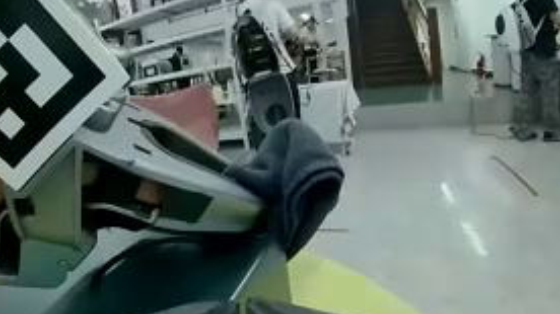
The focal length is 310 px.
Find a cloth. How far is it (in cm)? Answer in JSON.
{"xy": [303, 175], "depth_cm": 19.0}
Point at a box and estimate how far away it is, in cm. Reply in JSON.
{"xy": [112, 286], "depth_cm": 17.6}
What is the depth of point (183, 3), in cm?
336.9
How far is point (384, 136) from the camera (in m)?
3.19
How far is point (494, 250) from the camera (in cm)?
118.1
